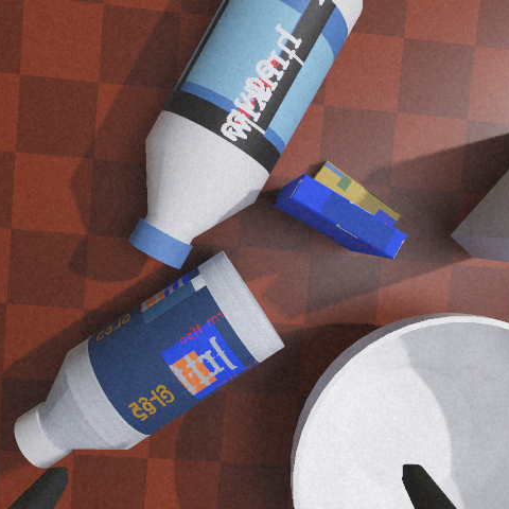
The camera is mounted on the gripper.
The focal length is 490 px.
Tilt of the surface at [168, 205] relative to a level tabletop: 33 deg
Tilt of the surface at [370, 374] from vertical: 59 deg
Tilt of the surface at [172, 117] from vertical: 45 deg
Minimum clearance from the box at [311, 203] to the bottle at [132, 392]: 3.9 cm
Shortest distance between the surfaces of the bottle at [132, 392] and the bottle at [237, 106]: 0.4 cm
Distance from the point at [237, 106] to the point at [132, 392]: 13.9 cm
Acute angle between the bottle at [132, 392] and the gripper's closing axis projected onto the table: 32 deg
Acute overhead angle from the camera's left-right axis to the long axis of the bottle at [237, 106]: 60 deg
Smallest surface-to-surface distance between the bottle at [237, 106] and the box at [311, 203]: 1.1 cm
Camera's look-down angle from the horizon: 85 deg
